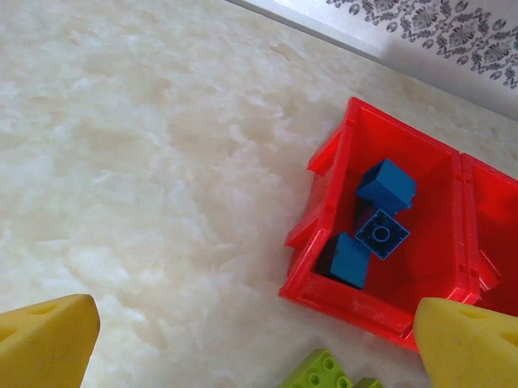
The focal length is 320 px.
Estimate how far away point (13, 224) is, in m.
0.233
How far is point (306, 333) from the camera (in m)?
0.260
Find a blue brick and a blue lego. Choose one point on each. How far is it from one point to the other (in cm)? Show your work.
Blue brick: pixel (378, 230), depth ~ 26.8 cm
Blue lego: pixel (387, 186), depth ~ 27.9 cm
Offset in the image plane ~ 4.0 cm
Depth offset = 27.9 - 26.8 = 1.1 cm
Distance = sqrt(offset in the image plane**2 + depth offset**2) = sqrt(4.0**2 + 1.1**2) = 4.1 cm
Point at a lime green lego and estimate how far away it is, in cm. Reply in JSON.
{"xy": [319, 371], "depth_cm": 23.1}
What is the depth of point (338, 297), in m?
0.240
